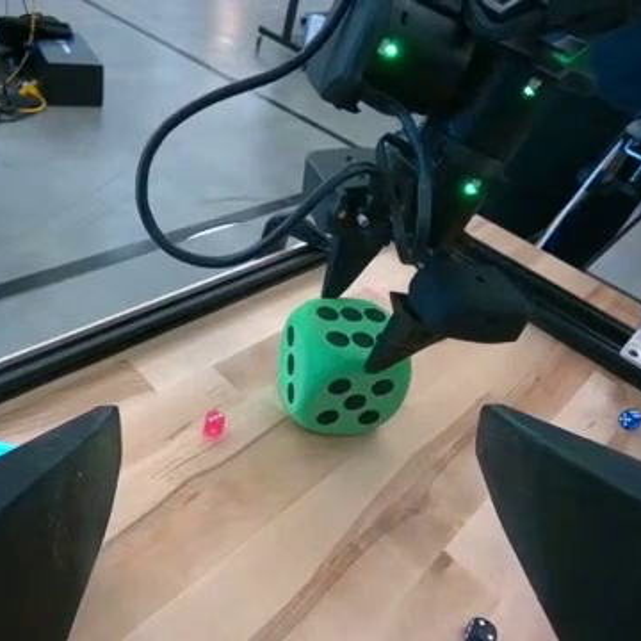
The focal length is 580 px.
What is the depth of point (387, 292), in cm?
61.2
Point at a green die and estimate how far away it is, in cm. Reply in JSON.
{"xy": [340, 399], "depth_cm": 41.4}
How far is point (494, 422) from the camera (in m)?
0.10
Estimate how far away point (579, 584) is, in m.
0.08
